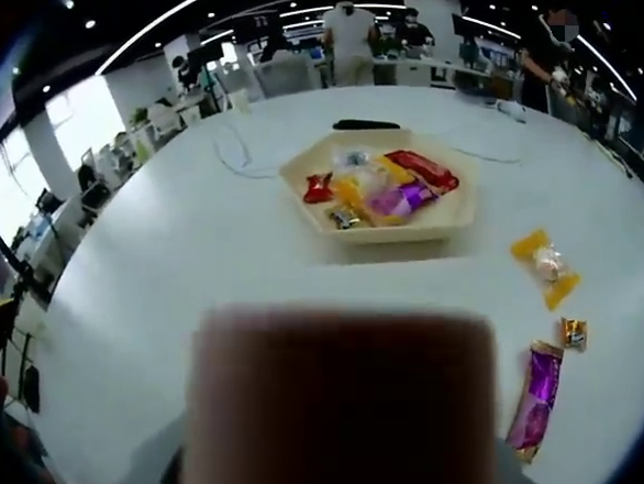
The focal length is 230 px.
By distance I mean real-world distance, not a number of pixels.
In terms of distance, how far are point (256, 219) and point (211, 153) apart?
1.002 feet

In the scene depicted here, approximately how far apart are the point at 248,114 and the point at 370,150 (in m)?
0.521

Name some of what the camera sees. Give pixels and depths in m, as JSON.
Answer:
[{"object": "red pack", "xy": [422, 168], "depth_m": 0.237}, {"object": "tray", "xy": [378, 199], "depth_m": 0.200}, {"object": "counter", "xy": [167, 265], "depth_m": 0.220}]

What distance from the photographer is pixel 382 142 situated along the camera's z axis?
0.957ft

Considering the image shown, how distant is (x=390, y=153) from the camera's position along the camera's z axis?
0.278 metres

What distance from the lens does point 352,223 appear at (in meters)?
0.201

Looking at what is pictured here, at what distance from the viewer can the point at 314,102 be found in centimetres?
58.2

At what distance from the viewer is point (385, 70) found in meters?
2.103

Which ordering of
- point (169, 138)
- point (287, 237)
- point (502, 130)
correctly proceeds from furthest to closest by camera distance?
point (169, 138) → point (502, 130) → point (287, 237)

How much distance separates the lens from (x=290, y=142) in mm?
382

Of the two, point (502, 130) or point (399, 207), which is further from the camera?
point (502, 130)

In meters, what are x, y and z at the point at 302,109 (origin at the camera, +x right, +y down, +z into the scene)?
(-0.051, -0.350, 0.542)

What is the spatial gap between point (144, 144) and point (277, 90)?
2.744 m

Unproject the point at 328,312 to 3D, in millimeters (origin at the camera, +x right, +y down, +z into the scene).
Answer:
(4, 47, 150)

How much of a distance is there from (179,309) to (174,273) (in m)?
0.051

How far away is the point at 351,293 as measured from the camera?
168 mm

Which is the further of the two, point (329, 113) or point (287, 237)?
point (329, 113)

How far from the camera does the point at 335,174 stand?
0.813 feet
